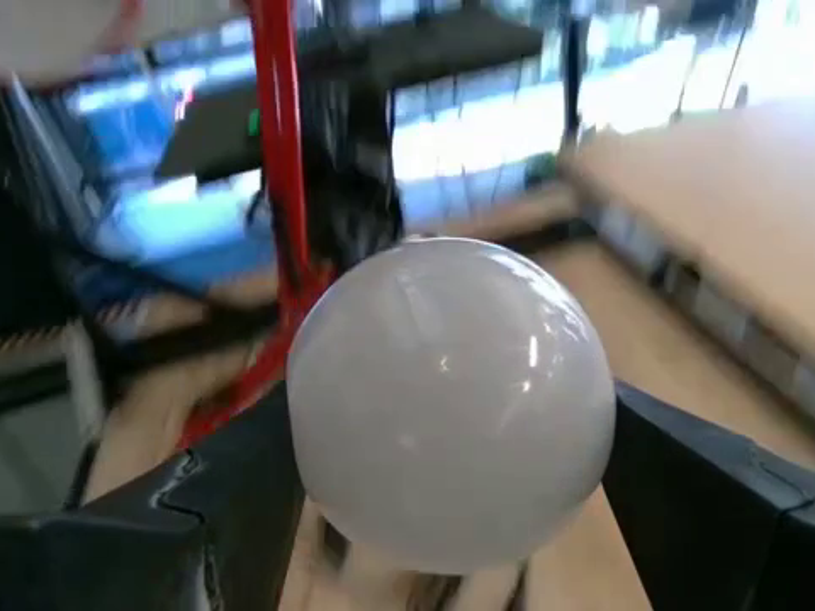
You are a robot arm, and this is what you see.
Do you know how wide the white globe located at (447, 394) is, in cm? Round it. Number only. 5
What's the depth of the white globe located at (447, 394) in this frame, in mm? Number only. 81
